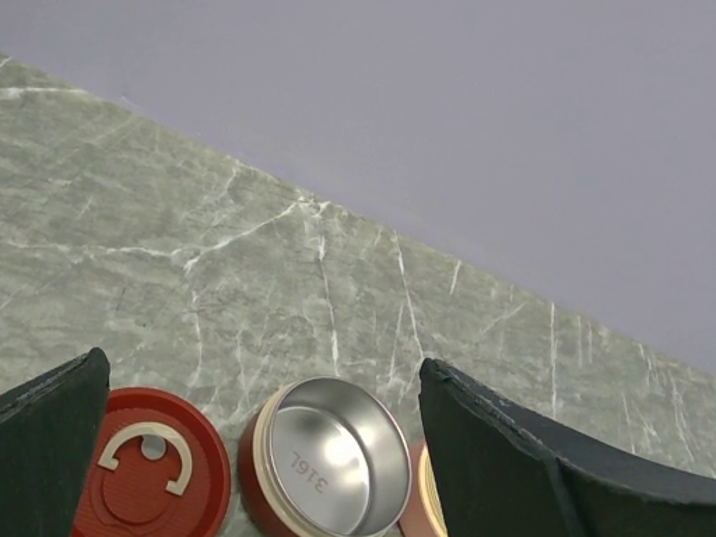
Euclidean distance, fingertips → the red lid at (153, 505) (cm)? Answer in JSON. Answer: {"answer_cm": 22}
